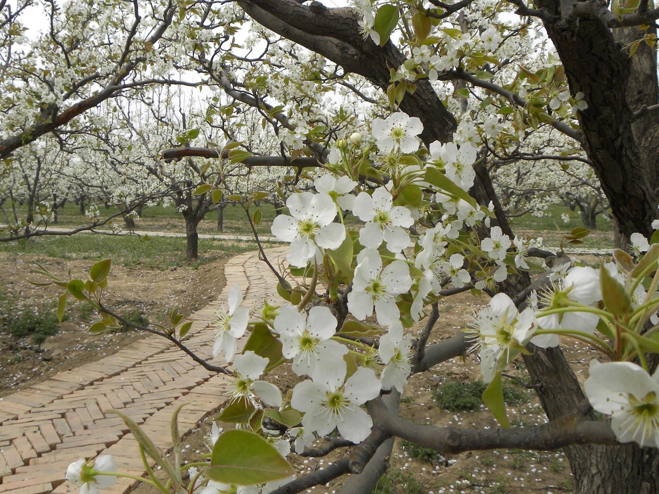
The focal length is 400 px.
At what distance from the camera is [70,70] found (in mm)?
4770

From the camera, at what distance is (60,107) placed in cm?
546

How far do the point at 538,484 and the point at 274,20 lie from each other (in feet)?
10.3

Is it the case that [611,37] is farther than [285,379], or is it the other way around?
[285,379]

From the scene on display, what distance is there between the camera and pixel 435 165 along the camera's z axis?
78cm

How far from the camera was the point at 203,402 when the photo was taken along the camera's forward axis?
3117 millimetres

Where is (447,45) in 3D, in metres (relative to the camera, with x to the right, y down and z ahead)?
(0.50, -0.86, 1.73)

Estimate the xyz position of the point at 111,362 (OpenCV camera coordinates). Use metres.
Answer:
(-2.11, 1.11, 3.91)

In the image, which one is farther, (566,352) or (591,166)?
(566,352)

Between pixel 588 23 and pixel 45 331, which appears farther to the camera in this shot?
pixel 45 331

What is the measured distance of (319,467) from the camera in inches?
103

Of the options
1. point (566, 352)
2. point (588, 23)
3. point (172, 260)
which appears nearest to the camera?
point (588, 23)

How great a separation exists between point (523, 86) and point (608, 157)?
2.92 feet

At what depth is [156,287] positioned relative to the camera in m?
7.28

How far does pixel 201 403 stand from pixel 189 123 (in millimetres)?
8574

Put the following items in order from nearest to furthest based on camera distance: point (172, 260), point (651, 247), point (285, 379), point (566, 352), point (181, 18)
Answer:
point (651, 247) < point (181, 18) < point (285, 379) < point (566, 352) < point (172, 260)

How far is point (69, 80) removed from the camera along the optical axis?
5.06 m

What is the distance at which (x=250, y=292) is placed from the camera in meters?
5.70

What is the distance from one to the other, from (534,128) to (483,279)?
758 mm

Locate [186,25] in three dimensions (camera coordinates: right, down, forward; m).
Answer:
(-1.43, -2.23, 4.05)

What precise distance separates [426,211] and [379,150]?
0.51 m

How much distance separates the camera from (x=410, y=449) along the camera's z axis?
291 cm

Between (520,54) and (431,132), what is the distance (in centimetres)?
405
